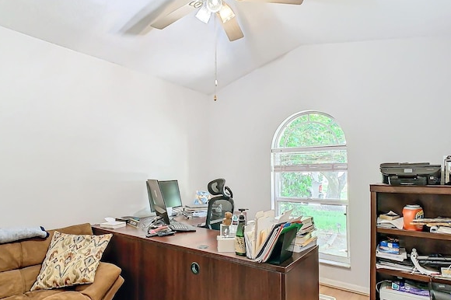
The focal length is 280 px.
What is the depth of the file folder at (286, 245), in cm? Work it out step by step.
Opposite edges: (296, 222), (276, 264)
Physical span ≈ 26.9 cm
Span in the image = √((296 - 276)² + (264 - 222)²) = 47 px
Distance from the camera = focal length × physical span / span in the image = 280 × 26.9 / 47 = 160.3 cm
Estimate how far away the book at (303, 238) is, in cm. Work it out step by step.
Opposite edges: (295, 241), (314, 237)
Physical span ≈ 12.8 cm
Span in the image = √((314 - 295)² + (241 - 237)²) = 19 px
Distance from the camera = focal length × physical span / span in the image = 280 × 12.8 / 19 = 188.6 cm
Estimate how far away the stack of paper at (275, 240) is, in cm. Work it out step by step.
Opposite edges: (296, 220), (270, 263)
Physical span ≈ 28.3 cm
Span in the image = √((296 - 270)² + (263 - 220)²) = 50 px
Distance from the camera = focal length × physical span / span in the image = 280 × 28.3 / 50 = 158.5 cm
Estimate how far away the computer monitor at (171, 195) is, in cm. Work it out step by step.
Opposite edges: (167, 180), (173, 208)
Physical span ≈ 35.3 cm
Span in the image = √((173 - 167)² + (208 - 180)²) = 29 px
Distance from the camera = focal length × physical span / span in the image = 280 × 35.3 / 29 = 340.8 cm
